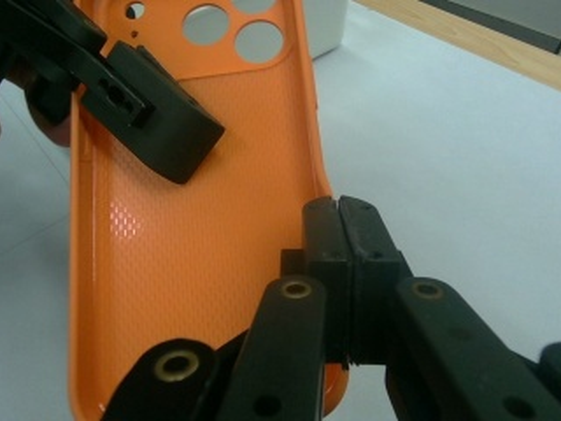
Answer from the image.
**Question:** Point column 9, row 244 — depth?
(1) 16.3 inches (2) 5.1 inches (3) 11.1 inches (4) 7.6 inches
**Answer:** (3)

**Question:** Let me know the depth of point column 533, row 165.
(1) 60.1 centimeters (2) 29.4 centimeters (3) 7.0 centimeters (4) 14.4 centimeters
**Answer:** (2)

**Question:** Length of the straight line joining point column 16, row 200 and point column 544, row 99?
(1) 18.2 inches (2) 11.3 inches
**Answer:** (1)

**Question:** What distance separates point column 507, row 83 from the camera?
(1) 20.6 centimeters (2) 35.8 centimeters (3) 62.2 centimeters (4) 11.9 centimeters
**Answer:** (2)

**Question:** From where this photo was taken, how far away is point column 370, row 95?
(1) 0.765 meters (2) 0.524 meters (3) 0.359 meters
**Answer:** (3)

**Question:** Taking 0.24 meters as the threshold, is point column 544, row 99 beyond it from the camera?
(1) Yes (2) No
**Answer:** (1)

